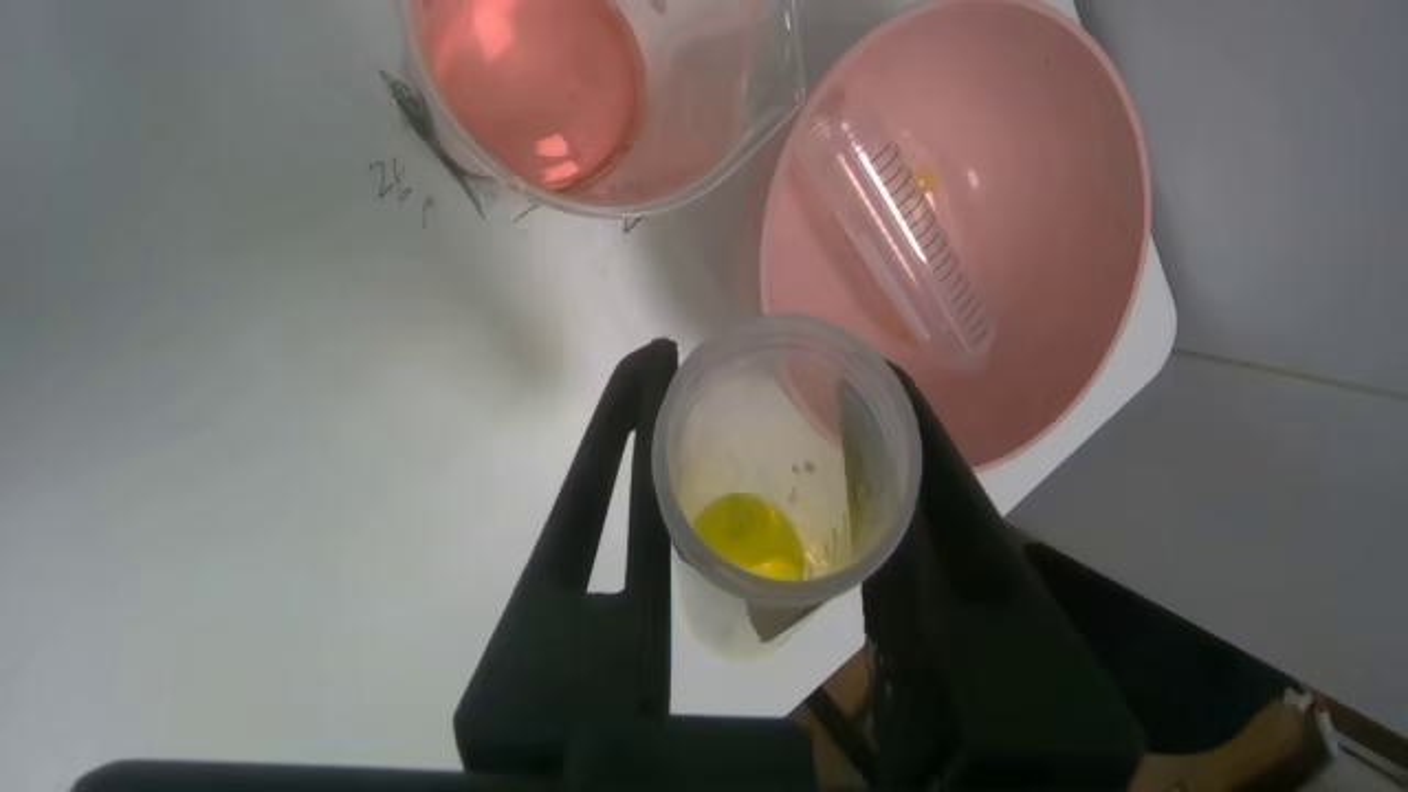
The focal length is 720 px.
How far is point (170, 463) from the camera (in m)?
0.223
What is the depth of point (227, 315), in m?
0.218
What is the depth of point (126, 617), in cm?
22.9
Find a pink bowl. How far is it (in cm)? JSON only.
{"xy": [984, 78], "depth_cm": 24.2}
